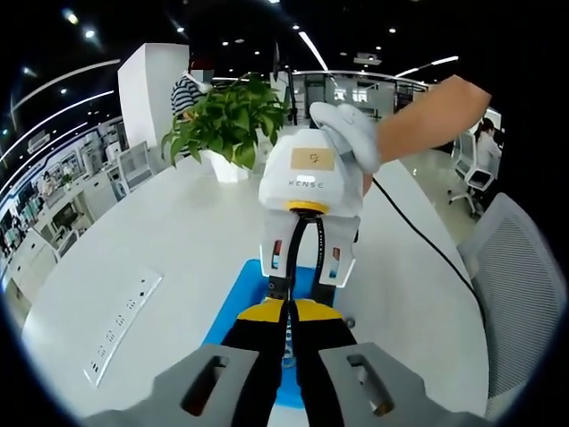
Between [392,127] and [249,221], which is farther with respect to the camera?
[249,221]

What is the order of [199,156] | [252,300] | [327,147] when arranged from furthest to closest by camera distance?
[199,156] → [252,300] → [327,147]

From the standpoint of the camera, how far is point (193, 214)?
46.3cm

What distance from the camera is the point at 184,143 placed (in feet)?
1.412

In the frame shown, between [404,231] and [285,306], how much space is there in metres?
0.342

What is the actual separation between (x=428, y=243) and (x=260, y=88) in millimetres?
595

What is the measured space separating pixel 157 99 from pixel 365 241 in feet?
10.697

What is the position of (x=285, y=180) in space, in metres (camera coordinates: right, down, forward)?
(0.001, -0.019, 0.105)

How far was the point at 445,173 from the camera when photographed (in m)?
2.438

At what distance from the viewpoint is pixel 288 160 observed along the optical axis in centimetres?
10.7

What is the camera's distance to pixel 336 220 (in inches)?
6.19

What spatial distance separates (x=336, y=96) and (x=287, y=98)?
4.409 m

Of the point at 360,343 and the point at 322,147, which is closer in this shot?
the point at 322,147

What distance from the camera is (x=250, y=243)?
1.174ft

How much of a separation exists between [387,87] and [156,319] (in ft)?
21.245

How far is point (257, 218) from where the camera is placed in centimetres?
42.4

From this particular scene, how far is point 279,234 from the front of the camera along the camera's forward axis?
0.170 metres

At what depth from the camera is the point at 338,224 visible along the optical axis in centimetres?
15.7

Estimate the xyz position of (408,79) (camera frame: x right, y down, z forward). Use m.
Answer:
(3.737, -4.084, 3.675)

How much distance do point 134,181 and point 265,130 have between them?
2.085m

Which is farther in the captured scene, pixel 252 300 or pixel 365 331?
pixel 252 300

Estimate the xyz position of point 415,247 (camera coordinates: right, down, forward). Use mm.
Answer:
(253, 66, 296)

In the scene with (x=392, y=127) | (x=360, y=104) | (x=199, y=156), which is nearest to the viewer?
(x=392, y=127)
